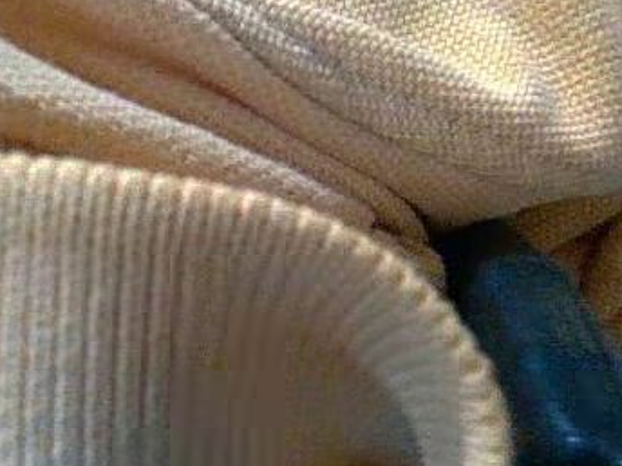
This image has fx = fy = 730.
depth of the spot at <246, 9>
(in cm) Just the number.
6.0
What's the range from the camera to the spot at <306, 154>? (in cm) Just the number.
6.4
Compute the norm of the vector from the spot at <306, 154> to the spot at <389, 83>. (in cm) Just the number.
0.9
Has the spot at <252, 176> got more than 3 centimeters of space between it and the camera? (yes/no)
Yes.
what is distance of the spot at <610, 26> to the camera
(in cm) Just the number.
6.9
